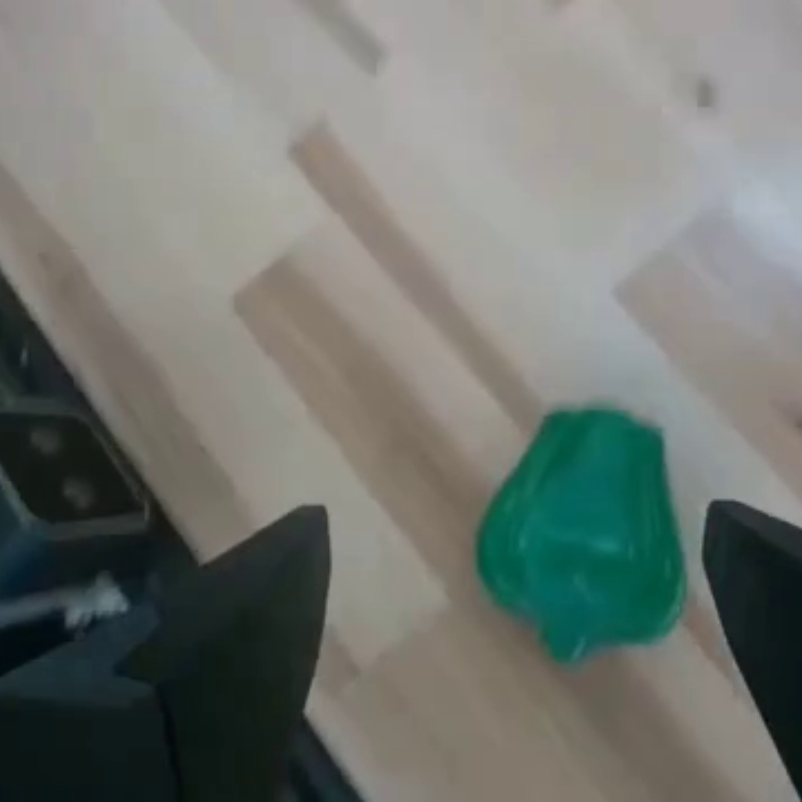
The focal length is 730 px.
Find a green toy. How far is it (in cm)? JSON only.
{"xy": [582, 535], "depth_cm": 14.8}
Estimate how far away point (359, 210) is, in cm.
21.4
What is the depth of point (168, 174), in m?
0.228
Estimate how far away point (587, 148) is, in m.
0.202
